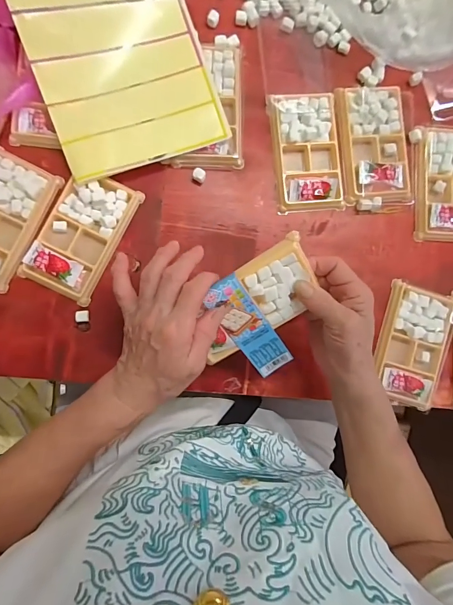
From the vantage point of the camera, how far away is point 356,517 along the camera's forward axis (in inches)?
9.67

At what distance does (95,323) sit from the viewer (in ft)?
1.302

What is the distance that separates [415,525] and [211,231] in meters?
0.358

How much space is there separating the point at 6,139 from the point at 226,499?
41.8cm

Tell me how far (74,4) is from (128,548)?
482 millimetres

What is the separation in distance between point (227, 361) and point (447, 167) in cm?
34.9

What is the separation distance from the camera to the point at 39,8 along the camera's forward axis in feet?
1.153

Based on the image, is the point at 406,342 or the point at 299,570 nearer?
the point at 299,570

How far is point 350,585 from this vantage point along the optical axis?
20.3 cm

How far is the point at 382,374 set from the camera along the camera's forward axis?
0.417 meters

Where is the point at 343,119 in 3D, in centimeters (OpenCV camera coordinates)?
(13.8, -21.4, 41.9)

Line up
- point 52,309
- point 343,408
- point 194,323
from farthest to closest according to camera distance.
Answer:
point 52,309 > point 343,408 > point 194,323

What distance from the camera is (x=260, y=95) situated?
0.399 m

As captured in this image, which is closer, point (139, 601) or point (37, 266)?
point (139, 601)

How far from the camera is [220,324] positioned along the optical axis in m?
0.336

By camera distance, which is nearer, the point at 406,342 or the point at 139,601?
the point at 139,601

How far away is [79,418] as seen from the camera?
315mm

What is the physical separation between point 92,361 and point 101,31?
35.4 centimetres

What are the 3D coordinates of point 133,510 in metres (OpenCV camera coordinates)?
(-0.058, 0.130, 0.224)

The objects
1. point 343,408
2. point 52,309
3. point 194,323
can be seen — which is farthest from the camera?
point 52,309

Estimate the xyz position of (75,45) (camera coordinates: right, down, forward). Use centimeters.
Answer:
(-15.7, -26.8, 37.4)

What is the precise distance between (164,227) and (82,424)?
0.713 ft

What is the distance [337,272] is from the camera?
326 millimetres
